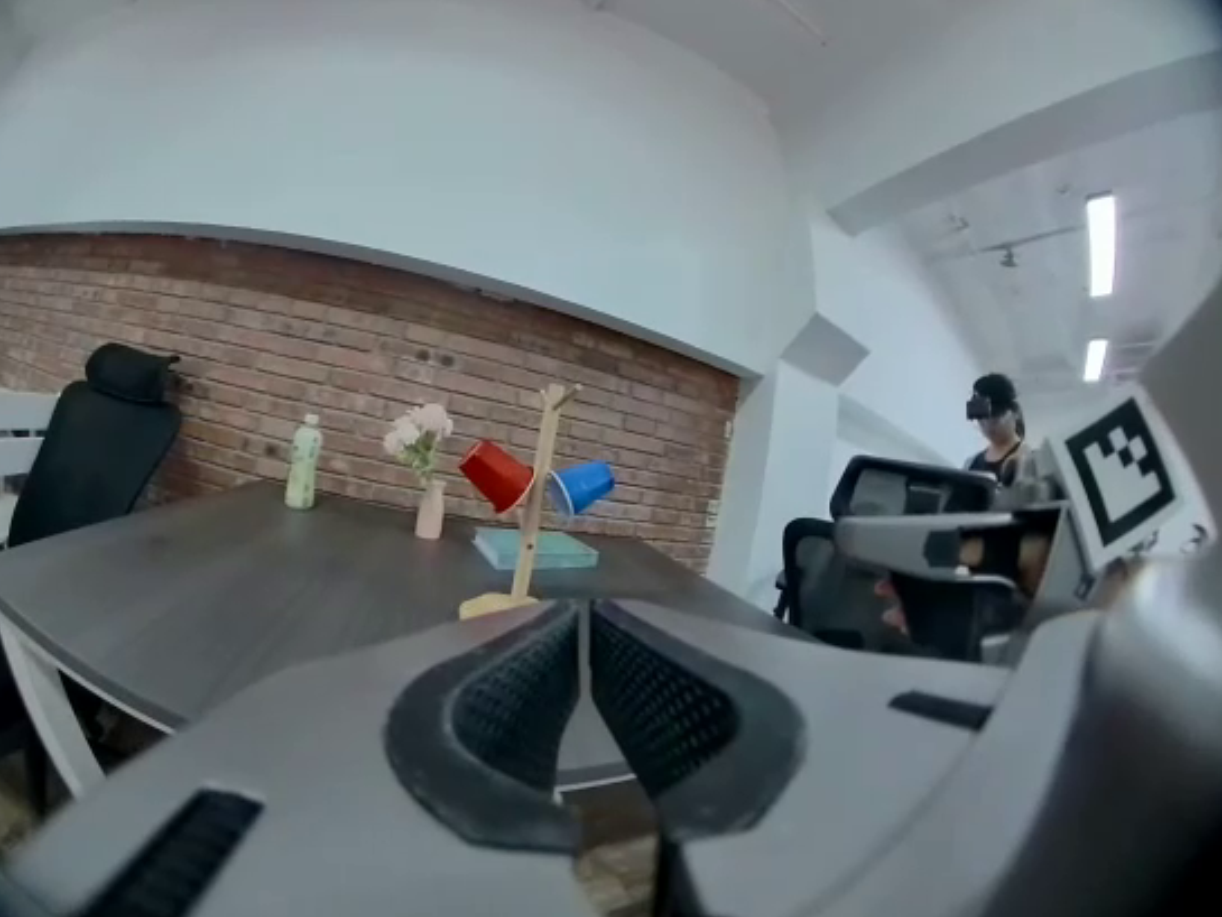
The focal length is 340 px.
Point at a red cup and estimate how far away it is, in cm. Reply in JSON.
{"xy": [487, 465], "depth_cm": 39.2}
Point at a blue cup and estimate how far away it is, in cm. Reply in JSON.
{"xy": [581, 485], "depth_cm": 43.4}
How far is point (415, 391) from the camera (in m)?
0.910
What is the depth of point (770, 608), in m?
1.077
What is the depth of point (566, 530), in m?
1.043
